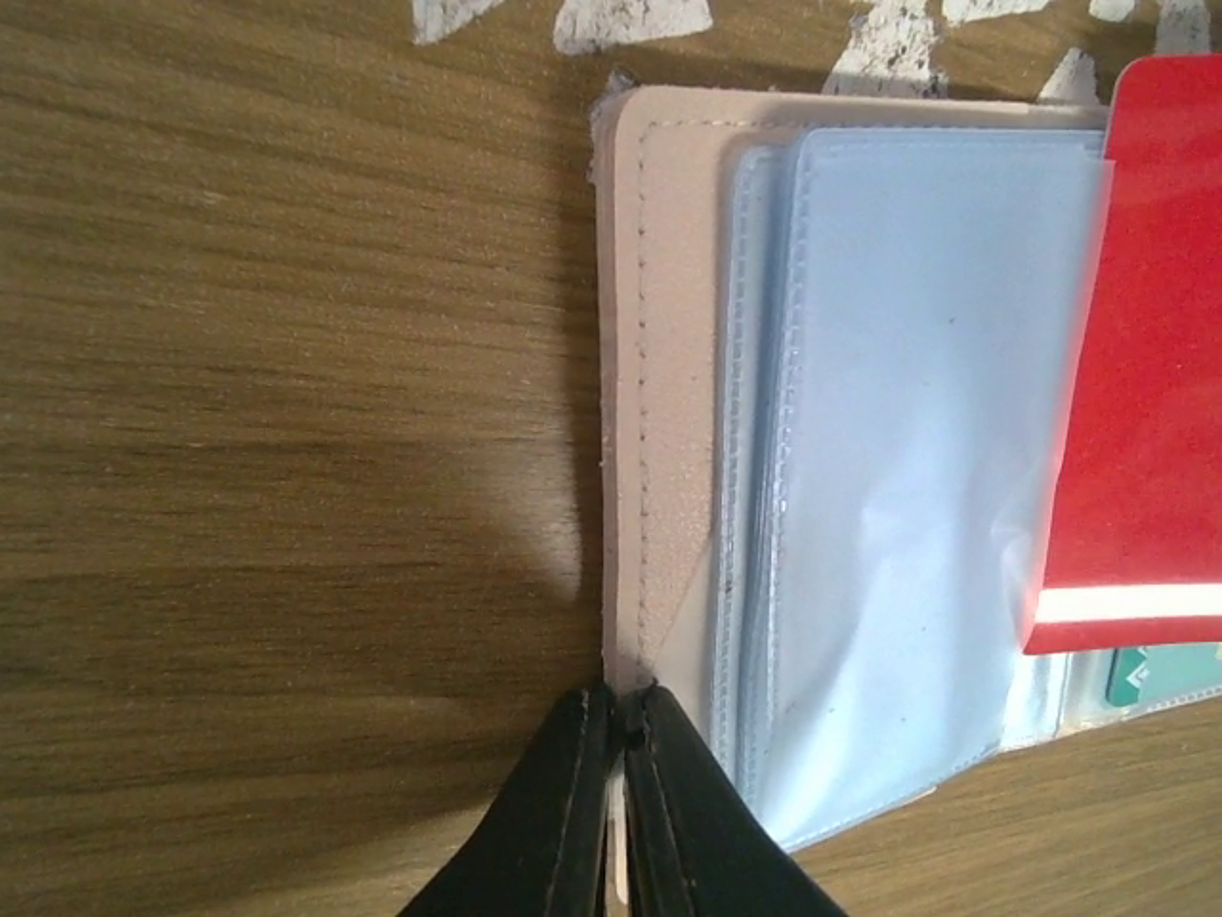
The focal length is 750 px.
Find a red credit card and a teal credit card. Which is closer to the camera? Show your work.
Red credit card: pixel (1135, 543), depth ≈ 10.9 cm
Teal credit card: pixel (1148, 673), depth ≈ 13.2 cm
Comparison: 10.9 < 13.2
Closer: red credit card
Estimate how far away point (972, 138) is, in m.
0.088
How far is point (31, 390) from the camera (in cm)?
6.3
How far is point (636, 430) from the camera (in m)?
0.085
